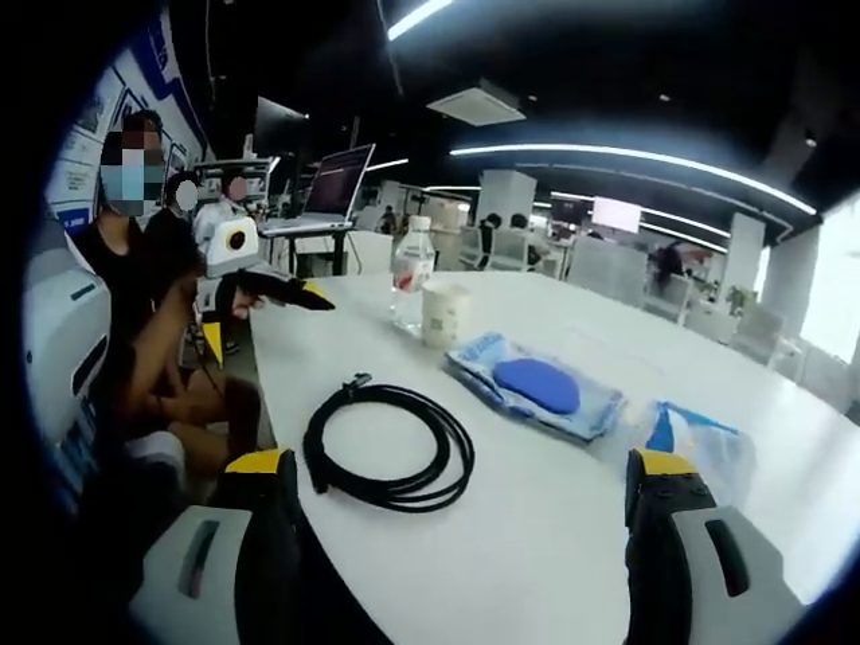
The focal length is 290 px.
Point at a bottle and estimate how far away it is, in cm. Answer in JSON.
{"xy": [413, 262], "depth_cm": 41.0}
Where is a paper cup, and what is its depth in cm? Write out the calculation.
Position in the image: (446, 301)
Edge pixels: (422, 314), (468, 314)
Span in the image = 468 - 422 = 46 px
Real span ≈ 6.2 cm
Depth = focal length · real span / span in the image = 290 · 6.2 / 46 = 39.1 cm
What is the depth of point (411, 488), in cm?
17.6
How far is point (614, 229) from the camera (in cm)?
292.4
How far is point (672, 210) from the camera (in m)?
3.594
